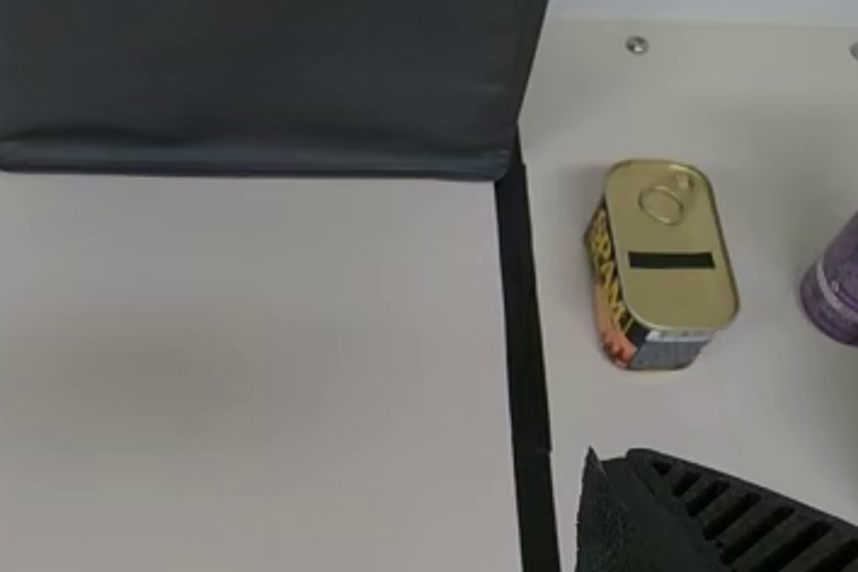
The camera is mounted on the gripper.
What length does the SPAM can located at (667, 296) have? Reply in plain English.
Along its longest axis, the SPAM can located at (667, 296) measures 10.8 centimetres.
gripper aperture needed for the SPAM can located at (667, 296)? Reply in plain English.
A gripper closing on the SPAM can located at (667, 296) needs an opening of about 6.4 centimetres.
